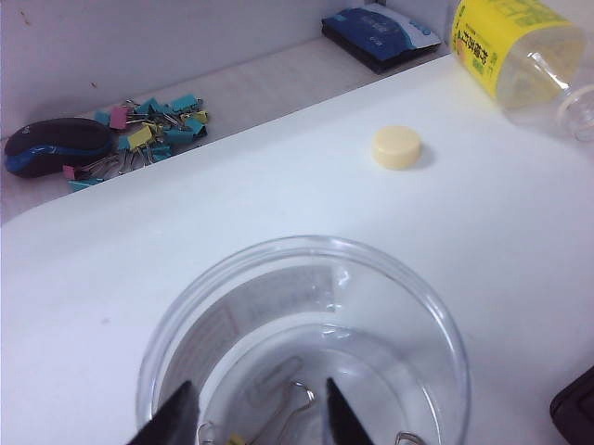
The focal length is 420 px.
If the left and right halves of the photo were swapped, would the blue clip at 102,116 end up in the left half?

No.

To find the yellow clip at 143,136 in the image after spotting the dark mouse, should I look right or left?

Right.

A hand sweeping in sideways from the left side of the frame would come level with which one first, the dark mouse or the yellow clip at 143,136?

The dark mouse.

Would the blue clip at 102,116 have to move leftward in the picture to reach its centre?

No.

